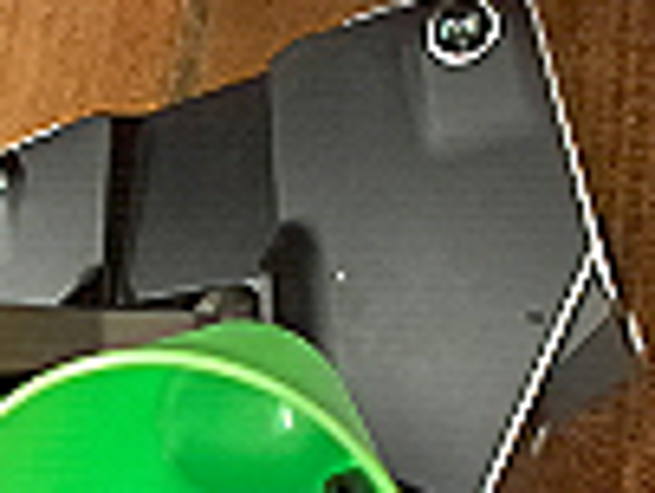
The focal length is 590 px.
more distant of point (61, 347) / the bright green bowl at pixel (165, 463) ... point (61, 347)
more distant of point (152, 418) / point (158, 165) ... point (158, 165)
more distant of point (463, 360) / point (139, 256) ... point (139, 256)
